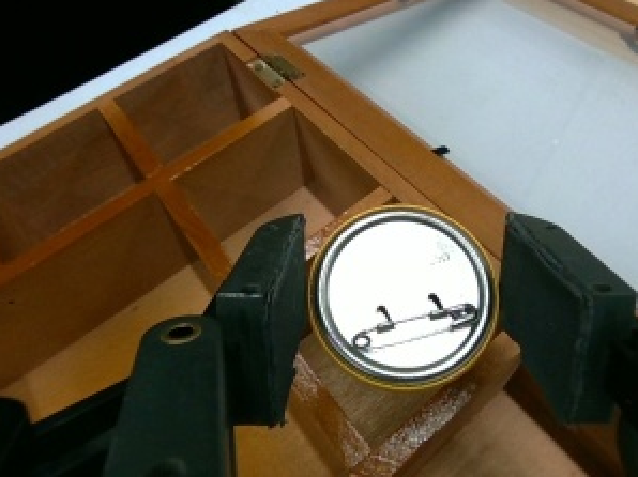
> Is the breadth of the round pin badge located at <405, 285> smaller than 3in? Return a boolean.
true
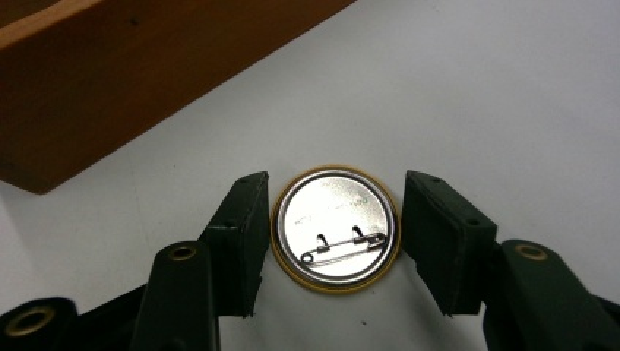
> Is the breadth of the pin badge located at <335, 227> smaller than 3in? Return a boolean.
true
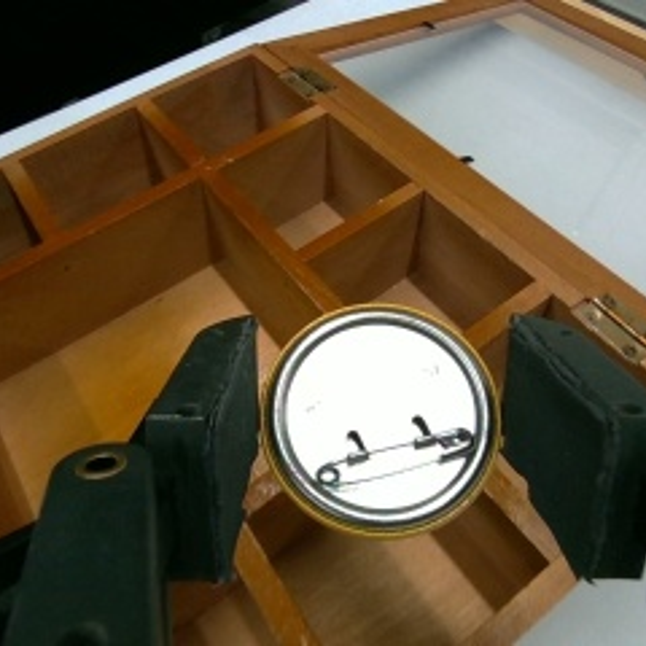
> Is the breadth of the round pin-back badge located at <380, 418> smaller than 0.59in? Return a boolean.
false
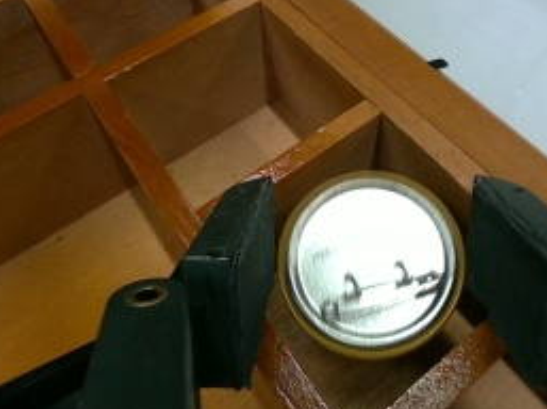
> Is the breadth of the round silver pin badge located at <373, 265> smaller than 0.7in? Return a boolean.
false
